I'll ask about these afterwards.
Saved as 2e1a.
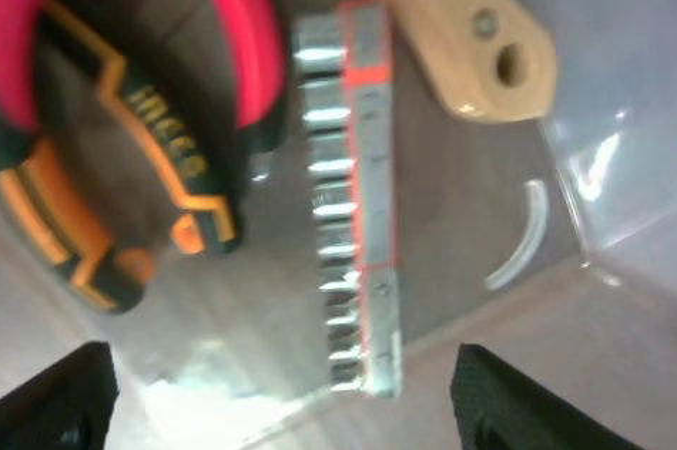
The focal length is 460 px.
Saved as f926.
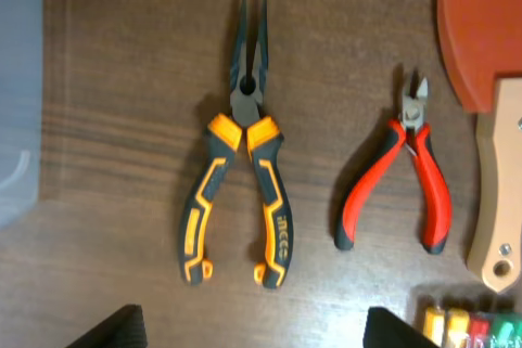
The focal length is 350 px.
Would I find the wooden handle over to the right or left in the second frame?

Right.

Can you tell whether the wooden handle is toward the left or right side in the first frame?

Right.

